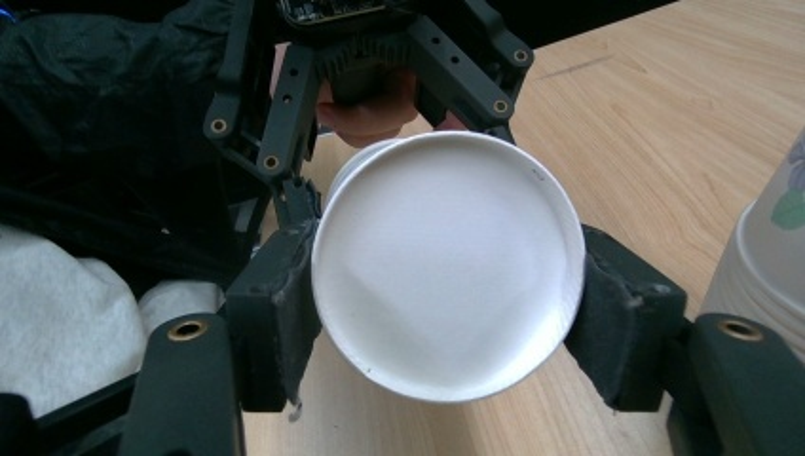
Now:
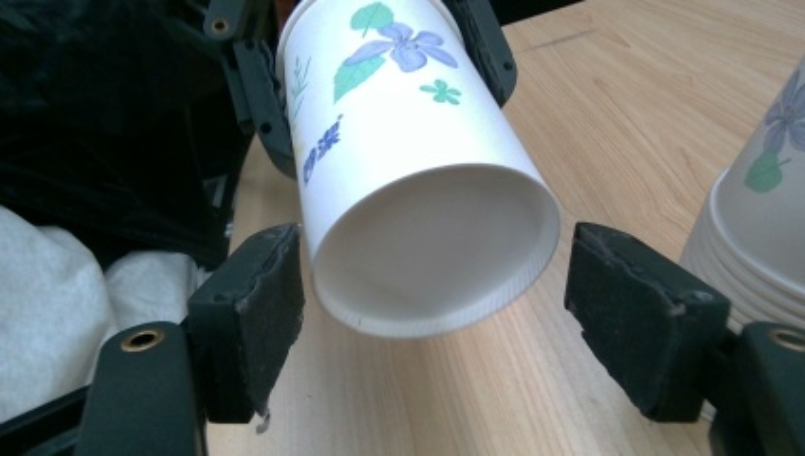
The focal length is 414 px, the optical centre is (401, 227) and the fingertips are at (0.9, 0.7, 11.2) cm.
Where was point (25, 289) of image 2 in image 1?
[67, 319]
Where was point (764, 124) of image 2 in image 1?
[788, 162]
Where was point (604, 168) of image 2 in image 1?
[626, 194]
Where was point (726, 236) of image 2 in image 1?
[752, 268]
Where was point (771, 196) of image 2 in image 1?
[798, 234]
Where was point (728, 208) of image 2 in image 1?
[754, 241]
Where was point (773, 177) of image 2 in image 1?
[800, 216]
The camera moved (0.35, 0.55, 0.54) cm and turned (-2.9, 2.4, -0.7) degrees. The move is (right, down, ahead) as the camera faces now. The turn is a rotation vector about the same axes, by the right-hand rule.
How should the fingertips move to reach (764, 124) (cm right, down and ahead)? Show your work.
Match in image 1: (788, 162)
Lens distortion: small
Without the rotation = (788, 162) rotated by (2.9, -2.4, 0.7) degrees = (761, 148)
Shift in y = 148 − 124 = 24 px
Pixels from centre = 148 − 227 = -79 px
Depth = (focal length × move down − pixels from centre × move ahead) / shift = (414 × 0.55 − (-79) × 0.54) / 24 = (227.7 − (-42.66)) / 24 = 270.36 / 24 = 11.3 cm
Right of the camera = (x − centre x) × depth / focal length = (764 − 401) × 11.3 / 414 = 9.9 cm
Down from the camera = (y − centre y) × depth / focal length = (124 − 227) × 11.3 / 414 = -2.8 cm
Offset = (right, down, depth) − fingertips = (9.9, -2.8, 11.3) − (0.9, 0.7, 11.2) = (9.0, -3.5, 0.1) cm
If I closed now, would that point be between the fingertips? no
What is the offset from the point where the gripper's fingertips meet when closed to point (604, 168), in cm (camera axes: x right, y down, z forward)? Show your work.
Match in image 1: (626, 194)
Lens distortion: small
Without the rotation = (626, 194) rotated by (2.9, -2.4, 0.7) degrees = (606, 176)
Shift in y = 176 − 168 = 8 px, too small to triangulate
Depth ≈ 30.2 cm
Right of the camera = (x − centre x) × depth / focal length = (604 − 401) × 30.2 / 414 = 14.8 cm
Down from the camera = (y − centre y) × depth / focal length = (168 − 227) × 30.2 / 414 = -4.3 cm
Offset = (right, down, depth) − fingertips = (14.8, -4.3, 30.2) − (0.9, 0.7, 11.2) = (13.9, -5.0, 19.0) cm
If I closed now, would that point be between the fingertips? no
